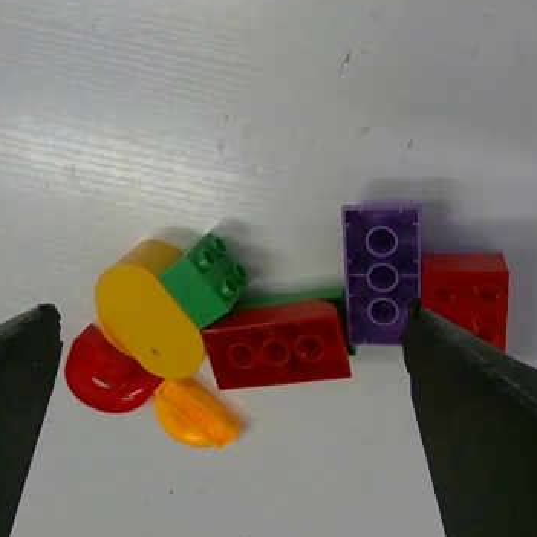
which way does the red disc need to move to get to the red brick at column 279, row 343? left or right?
Answer:
right
Horizontal direction for moving the purple brick at column 381, row 273 to the red brick at column 279, row 343? (left/right)
Answer:
left
State whether the fingertips appear to the right or left of the green brick at column 204, row 276 in the image.
Answer:
right
In the displayed image, does the red disc lie down or up relative to the green brick at column 204, row 276?
Answer:
down
If someone slid the purple brick at column 381, row 273 over to the red disc, would it travel up or down in the frame?
Answer:
down
